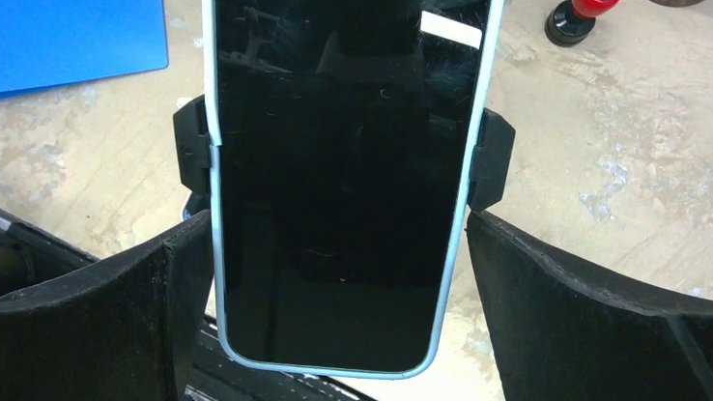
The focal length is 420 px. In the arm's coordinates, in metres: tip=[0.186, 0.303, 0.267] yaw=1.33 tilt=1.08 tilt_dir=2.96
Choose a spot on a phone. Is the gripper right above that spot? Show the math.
Phone: pixel (351, 151)
Where the gripper would land: (343, 218)
Error right in the image ~ 0.006 m
Error up in the image ~ 0.016 m
Image right, in the arm's axes = (cos(yaw), sin(yaw)) = (cos(1.33), sin(1.33)) = (0.238, 0.971)
Image up, in the arm's axes = (-sin(yaw), cos(yaw)) = (-0.971, 0.238)
Move = error right * image right + error up * image up = 0.006 * (0.238, 0.971) + 0.016 * (-0.971, 0.238) = (-0.014, 0.010) m
Target = tip + move = (0.186, 0.303) + (-0.014, 0.010) = (0.172, 0.313) m
Distance to move = sqrt((-0.014)**2 + 0.010**2) = 0.017 m
Lined up (within 0.02 m)? 0.017 < 0.02, so yes
